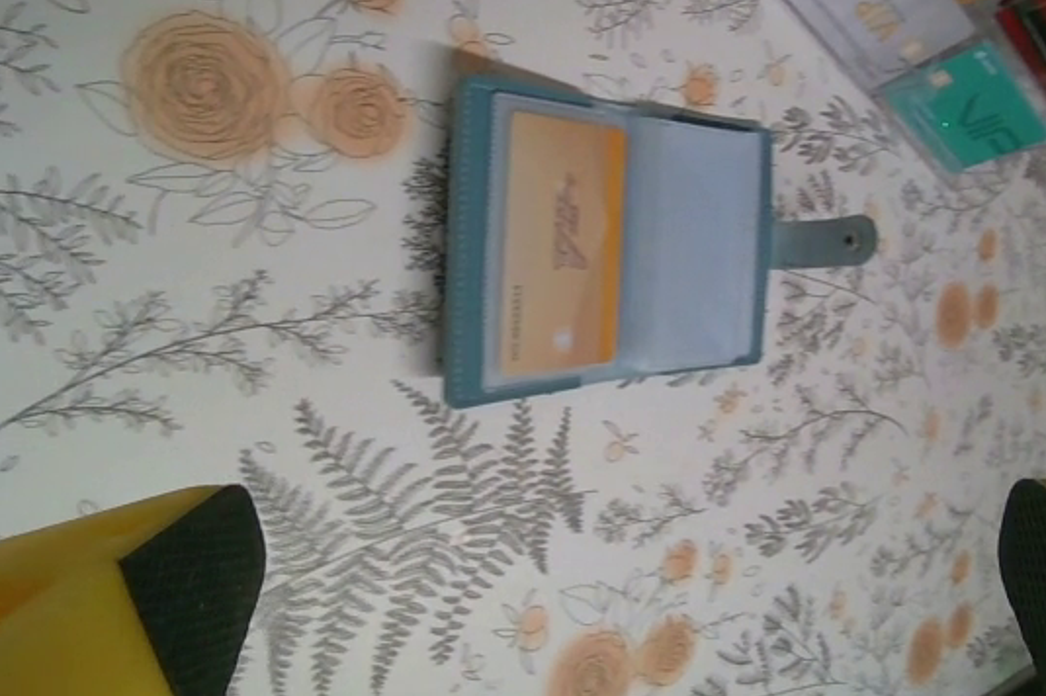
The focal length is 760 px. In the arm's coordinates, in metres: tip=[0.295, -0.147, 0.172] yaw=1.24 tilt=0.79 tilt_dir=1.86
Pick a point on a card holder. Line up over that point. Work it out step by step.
Card holder: at (697, 249)
Going straight down, the gripper lands at: (276, 353)
Gap right in the image ≈ 0.155 m
Gap up in the image ≈ 0.025 m
Image right, in the arm's axes = (cos(yaw), sin(yaw)) = (cos(1.24), sin(1.24)) = (0.325, 0.946)
Image up, in the arm's axes = (-sin(yaw), cos(yaw)) = (-0.946, 0.325)
Move = gap right * image right + gap up * image up = 0.155 * (0.325, 0.946) + 0.025 * (-0.946, 0.325) = (0.027, 0.155) m
New position = tip + move = (0.295, -0.147) + (0.027, 0.155) = (0.322, 0.008) m
Length of the move = sqrt(0.027^2 + 0.155^2) = 0.157 m
Lined up before moving (within 0.02 m)? 0.157 >= 0.02, so no
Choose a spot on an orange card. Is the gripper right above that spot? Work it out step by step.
Orange card: at (556, 249)
Going straight down, the gripper lands at: (276, 353)
Gap right in the image ≈ 0.088 m
Gap up in the image ≈ 0.027 m
Image right, in the arm's axes = (cos(yaw), sin(yaw)) = (cos(1.24), sin(1.24)) = (0.325, 0.946)
Image up, in the arm's axes = (-sin(yaw), cos(yaw)) = (-0.946, 0.325)
Move = gap right * image right + gap up * image up = 0.088 * (0.325, 0.946) + 0.027 * (-0.946, 0.325) = (0.003, 0.092) m
New position = tip + move = (0.295, -0.147) + (0.003, 0.092) = (0.298, -0.055) m
Length of the move = sqrt(0.003^2 + 0.092^2) = 0.092 m
Lined up (within 0.02 m)? 0.092 >= 0.02, so no
